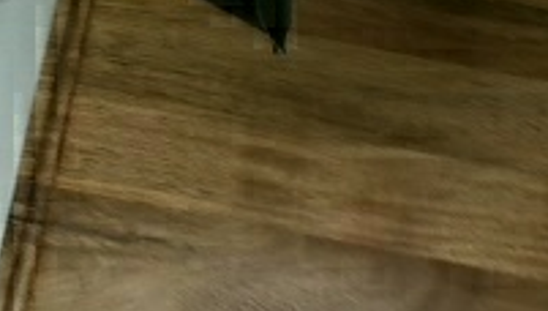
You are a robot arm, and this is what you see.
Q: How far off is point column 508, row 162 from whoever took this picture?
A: About 362 mm.
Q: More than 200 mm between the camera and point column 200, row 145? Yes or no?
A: yes
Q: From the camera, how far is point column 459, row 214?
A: Point column 459, row 214 sits about 357 mm away.
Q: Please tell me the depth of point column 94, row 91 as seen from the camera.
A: It's roughly 367 mm from the lens.
